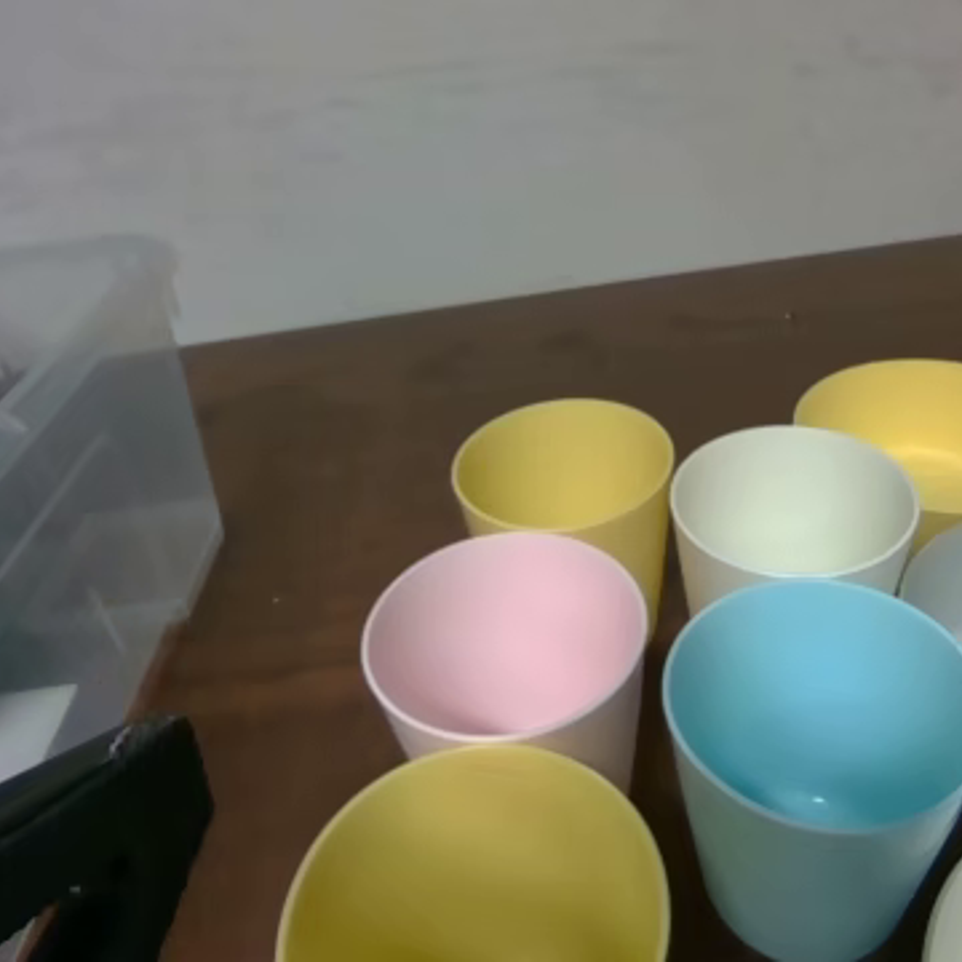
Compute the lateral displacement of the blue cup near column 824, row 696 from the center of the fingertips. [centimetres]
Right: 6.2 centimetres.

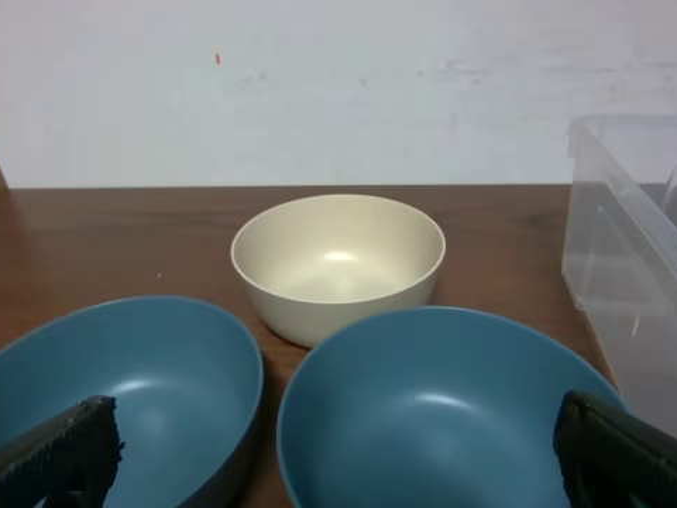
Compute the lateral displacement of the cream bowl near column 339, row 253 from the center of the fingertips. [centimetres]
Right: 1.1 centimetres.

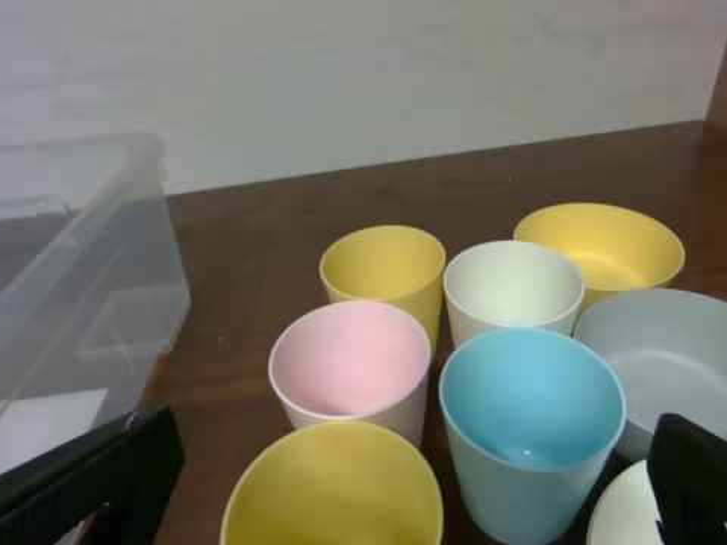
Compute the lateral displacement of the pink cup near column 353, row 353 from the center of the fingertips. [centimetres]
Left: 3.1 centimetres.

